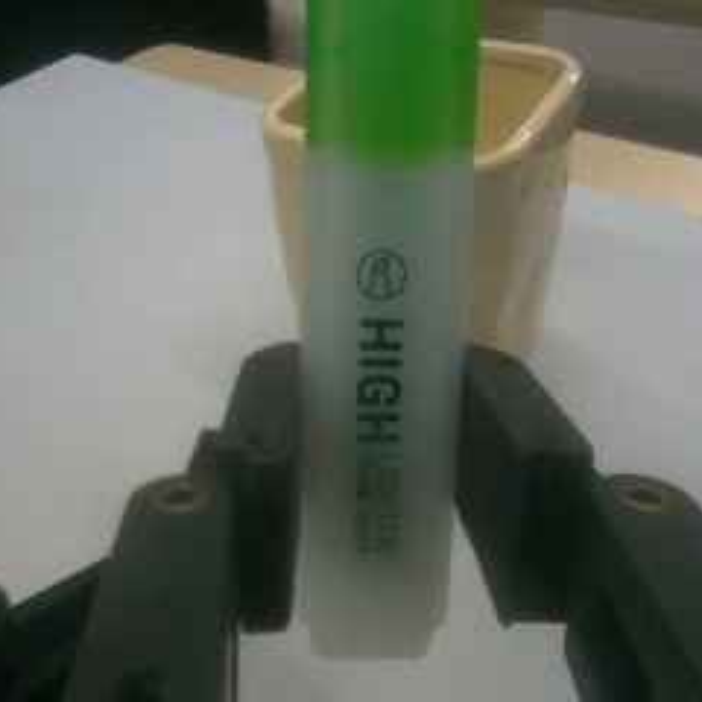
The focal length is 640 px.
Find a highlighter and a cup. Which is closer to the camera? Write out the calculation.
Highlighter: pixel (393, 48), depth ≈ 7.8 cm
Cup: pixel (530, 74), depth ≈ 21.0 cm
Compare the depths: 7.8 < 21.0
Closer to the camera: highlighter
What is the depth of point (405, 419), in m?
0.088
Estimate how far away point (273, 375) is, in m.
0.093
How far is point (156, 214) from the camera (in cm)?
37.0
